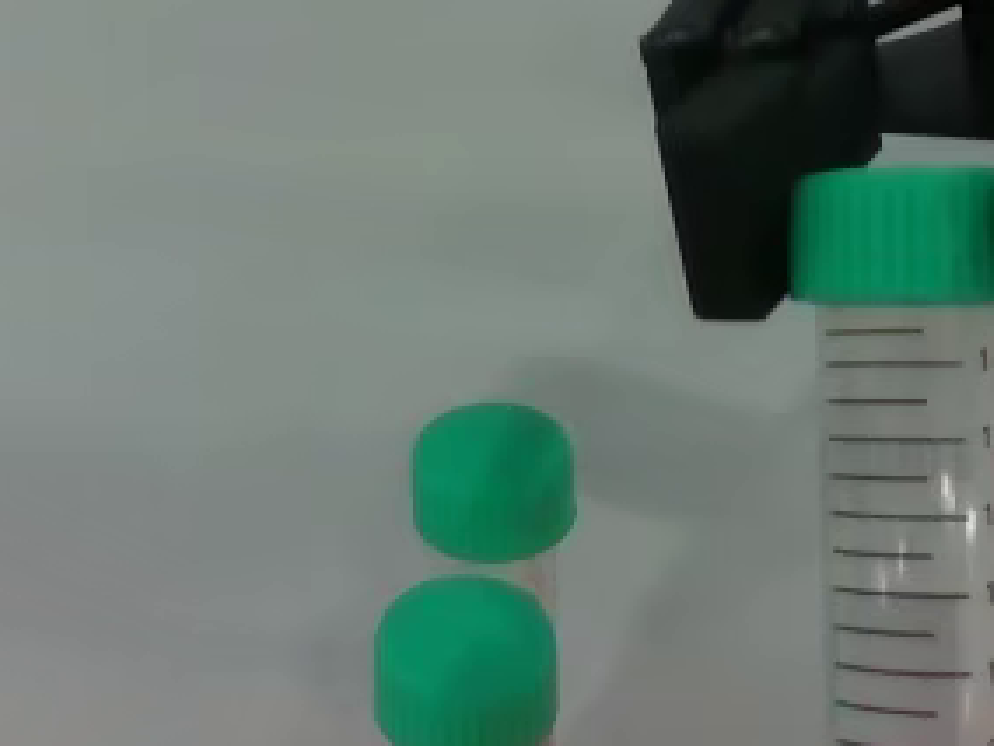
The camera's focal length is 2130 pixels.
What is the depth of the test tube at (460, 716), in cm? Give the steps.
Physical size: about 2.0 cm
Edges: (376, 716), (554, 716)
Size in the image = 554 - 376 = 178 px
Distance from the camera = focal length * physical size / size in the image = 2130 * 2.0 / 178 = 23.9 cm
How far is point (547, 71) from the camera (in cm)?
62.6
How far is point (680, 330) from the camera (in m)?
0.507
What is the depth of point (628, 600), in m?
0.424
